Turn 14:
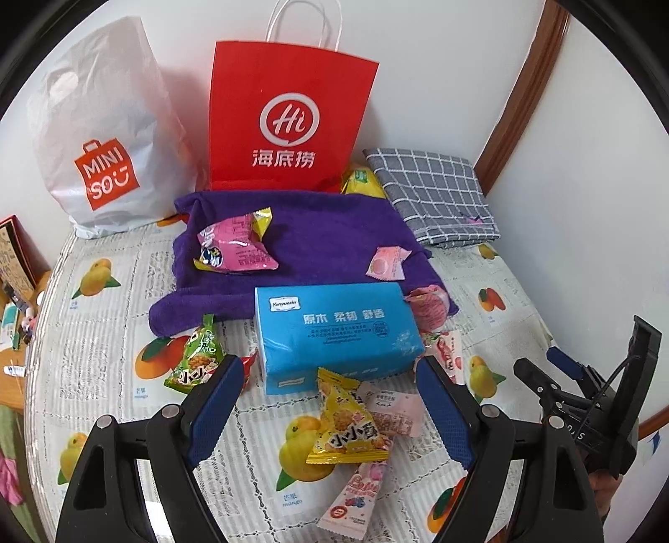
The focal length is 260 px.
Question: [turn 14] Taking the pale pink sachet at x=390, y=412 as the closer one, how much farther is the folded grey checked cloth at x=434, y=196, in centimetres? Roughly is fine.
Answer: around 28 centimetres

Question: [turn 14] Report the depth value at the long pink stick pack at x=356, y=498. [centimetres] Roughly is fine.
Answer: around 15 centimetres

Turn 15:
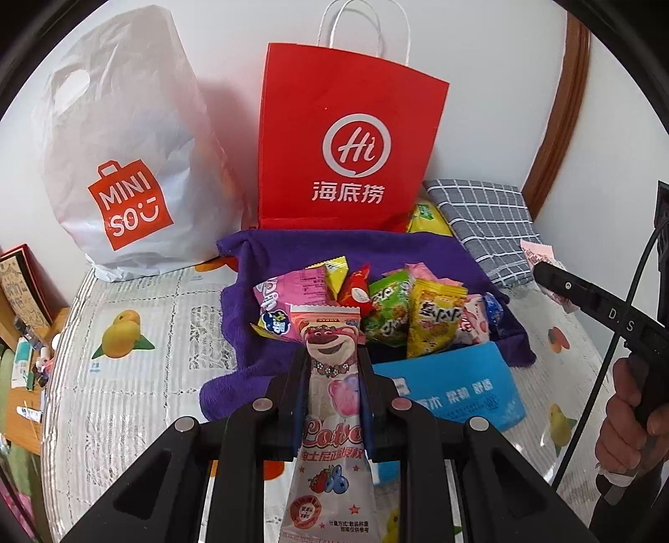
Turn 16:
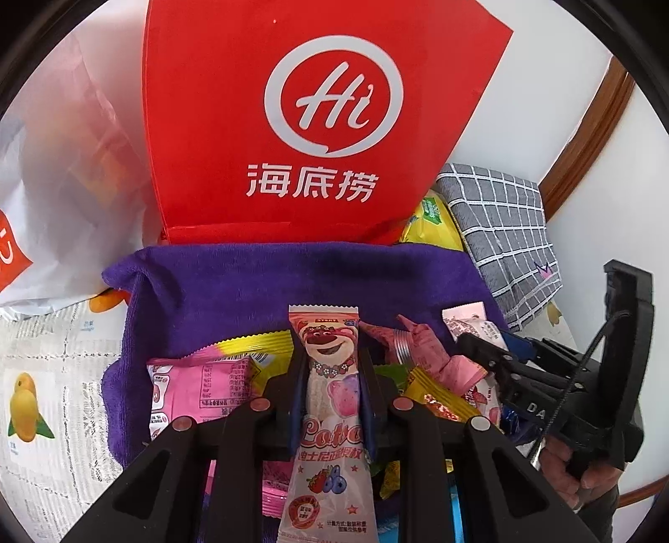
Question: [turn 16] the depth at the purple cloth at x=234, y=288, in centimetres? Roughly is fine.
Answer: around 20 centimetres

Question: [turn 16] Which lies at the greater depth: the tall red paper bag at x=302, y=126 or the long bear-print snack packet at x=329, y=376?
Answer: the tall red paper bag

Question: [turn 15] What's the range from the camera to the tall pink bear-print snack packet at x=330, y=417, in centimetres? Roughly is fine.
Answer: around 9 centimetres

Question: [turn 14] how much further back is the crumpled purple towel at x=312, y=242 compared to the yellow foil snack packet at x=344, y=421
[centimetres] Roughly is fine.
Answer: around 19 centimetres

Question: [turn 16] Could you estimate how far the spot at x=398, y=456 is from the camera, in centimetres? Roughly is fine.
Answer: around 6 centimetres

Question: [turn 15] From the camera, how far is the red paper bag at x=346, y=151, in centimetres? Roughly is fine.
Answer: around 27 centimetres

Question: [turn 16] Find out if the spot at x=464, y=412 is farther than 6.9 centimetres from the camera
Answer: yes

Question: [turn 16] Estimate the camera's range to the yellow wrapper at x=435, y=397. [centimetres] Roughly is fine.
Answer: around 13 centimetres

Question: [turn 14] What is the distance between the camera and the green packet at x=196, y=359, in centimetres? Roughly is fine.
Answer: around 19 centimetres

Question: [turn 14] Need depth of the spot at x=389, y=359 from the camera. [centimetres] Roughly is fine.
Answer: around 23 centimetres

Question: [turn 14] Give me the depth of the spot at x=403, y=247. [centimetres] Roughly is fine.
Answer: around 38 centimetres

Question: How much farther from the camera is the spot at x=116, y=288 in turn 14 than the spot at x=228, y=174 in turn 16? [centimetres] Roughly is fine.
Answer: 10 centimetres

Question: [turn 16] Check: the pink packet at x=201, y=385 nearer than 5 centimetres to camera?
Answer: no

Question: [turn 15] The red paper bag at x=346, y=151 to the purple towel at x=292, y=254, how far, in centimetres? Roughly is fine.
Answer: around 15 centimetres

